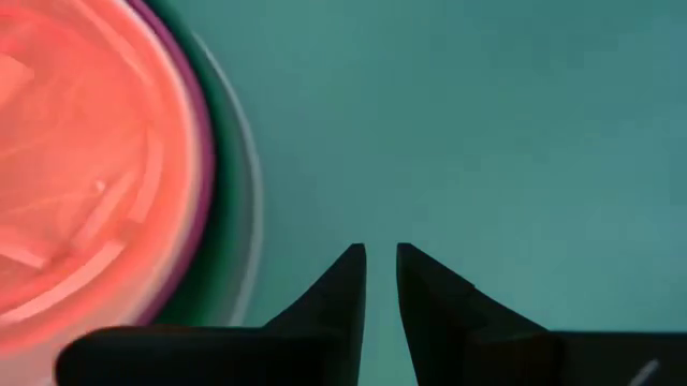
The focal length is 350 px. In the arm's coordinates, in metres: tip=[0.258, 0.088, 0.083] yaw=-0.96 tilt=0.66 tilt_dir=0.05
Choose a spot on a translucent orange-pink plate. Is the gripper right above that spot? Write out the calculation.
Translucent orange-pink plate: pixel (74, 161)
Where the gripper would land: (299, 261)
Offset right in the image ≈ -0.107 m
Offset up in the image ≈ 0.042 m
Image right, in the arm's axes = (cos(yaw), sin(yaw)) = (cos(-0.96), sin(-0.96)) = (0.574, -0.819)
Image up, in the arm's axes = (-sin(yaw), cos(yaw)) = (0.819, 0.574)
Move = offset right · image right + offset up · image up = -0.107 · (0.574, -0.819) + 0.042 · (0.819, 0.574) = (-0.027, 0.112) m
New position = tip + move = (0.258, 0.088) + (-0.027, 0.112) = (0.231, 0.200) m
Length of the move = √((-0.027)² + 0.112²) = 0.115 m
Lined up (within 0.02 m)? 0.115 ≥ 0.02, so no
